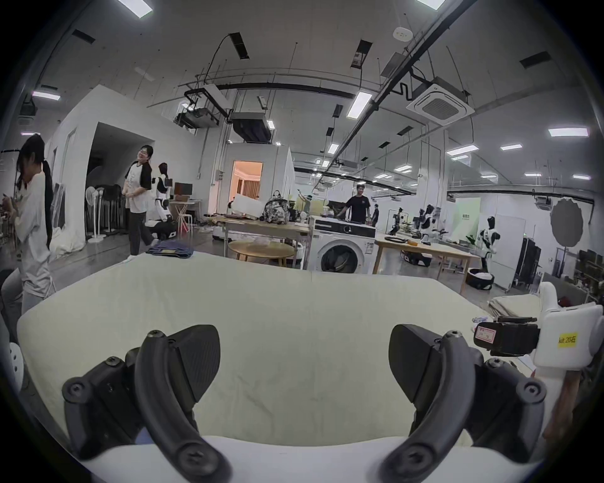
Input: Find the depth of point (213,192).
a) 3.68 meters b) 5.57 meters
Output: b) 5.57 meters
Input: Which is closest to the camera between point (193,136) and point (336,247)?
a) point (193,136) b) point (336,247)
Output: b) point (336,247)
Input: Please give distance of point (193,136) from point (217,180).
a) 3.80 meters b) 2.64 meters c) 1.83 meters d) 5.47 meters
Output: c) 1.83 meters
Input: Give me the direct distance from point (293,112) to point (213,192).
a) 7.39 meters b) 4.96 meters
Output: b) 4.96 meters
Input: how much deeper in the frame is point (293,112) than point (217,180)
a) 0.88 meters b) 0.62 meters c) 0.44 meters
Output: a) 0.88 meters
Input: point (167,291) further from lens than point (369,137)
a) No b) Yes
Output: a) No
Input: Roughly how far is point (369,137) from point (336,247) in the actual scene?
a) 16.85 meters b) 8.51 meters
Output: b) 8.51 meters
